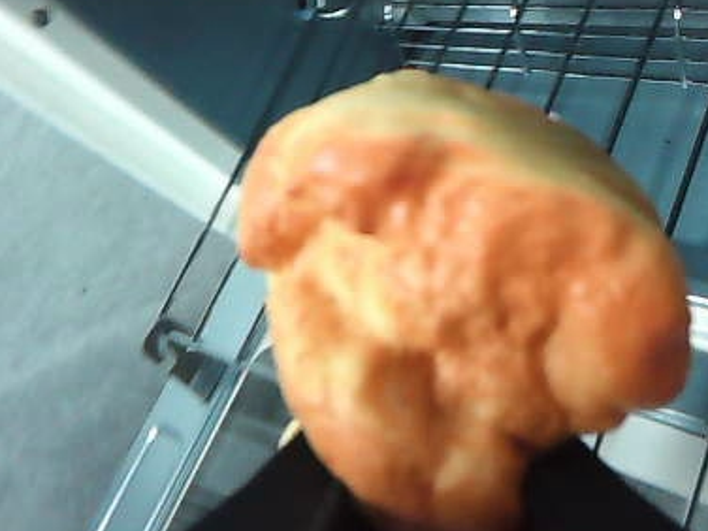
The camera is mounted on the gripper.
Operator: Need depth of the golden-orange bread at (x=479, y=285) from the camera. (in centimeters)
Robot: 8.0
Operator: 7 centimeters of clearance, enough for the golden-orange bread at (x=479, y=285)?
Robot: yes
